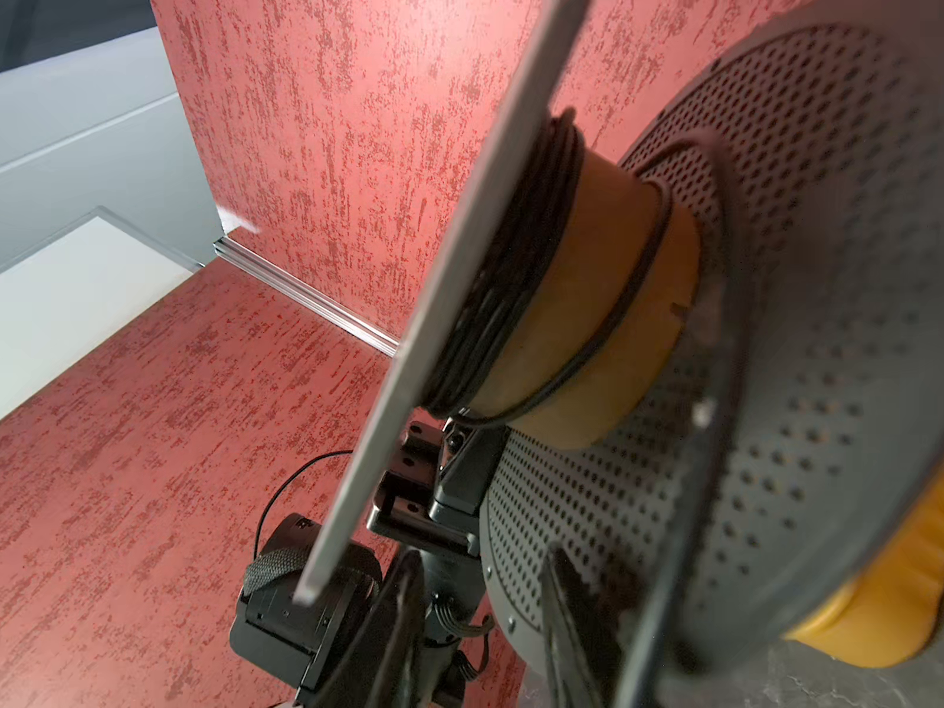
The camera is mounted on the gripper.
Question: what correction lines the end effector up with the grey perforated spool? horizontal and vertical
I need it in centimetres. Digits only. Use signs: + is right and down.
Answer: 7.4, -9.1

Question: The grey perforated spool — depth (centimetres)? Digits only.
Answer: 7.5

